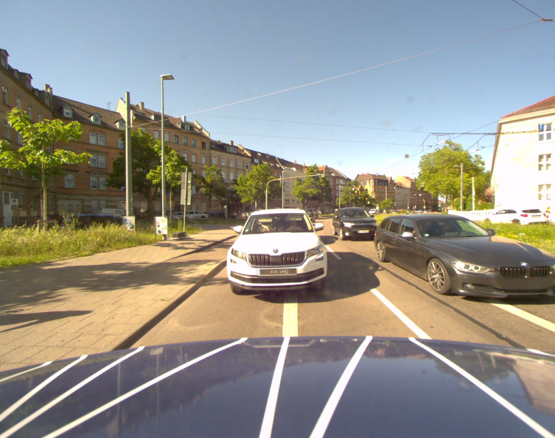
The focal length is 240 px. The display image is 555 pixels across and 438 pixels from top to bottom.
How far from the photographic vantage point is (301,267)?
3.96 meters

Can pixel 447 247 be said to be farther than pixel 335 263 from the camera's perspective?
No

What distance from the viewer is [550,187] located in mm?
26954

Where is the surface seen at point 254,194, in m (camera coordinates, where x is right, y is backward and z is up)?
(-3.19, -36.37, 3.66)

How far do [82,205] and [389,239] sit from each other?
47.3 m

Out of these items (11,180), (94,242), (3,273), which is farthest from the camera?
(11,180)

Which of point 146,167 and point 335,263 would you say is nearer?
point 335,263

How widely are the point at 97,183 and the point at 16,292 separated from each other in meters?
43.7

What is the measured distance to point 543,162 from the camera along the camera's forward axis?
26967 millimetres

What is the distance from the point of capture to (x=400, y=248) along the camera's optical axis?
5494 millimetres

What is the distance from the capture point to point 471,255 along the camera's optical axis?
3.97m

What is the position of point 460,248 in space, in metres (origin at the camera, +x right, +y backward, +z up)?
(3.42, -4.36, -0.55)

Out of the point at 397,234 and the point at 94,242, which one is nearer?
the point at 397,234

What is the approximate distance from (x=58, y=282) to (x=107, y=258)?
9.18ft

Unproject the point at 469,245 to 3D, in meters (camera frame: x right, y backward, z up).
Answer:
(3.74, -4.53, -0.52)

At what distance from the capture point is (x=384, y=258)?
6651 mm

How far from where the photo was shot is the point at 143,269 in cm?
723

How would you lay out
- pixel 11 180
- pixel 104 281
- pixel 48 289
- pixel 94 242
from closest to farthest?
1. pixel 48 289
2. pixel 104 281
3. pixel 94 242
4. pixel 11 180

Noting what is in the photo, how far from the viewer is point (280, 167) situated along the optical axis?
75.9 m

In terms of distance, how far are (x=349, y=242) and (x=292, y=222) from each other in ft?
24.0

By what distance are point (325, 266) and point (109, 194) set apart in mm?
47833

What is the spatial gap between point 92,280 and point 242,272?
434 cm

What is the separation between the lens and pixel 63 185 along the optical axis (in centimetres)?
3769
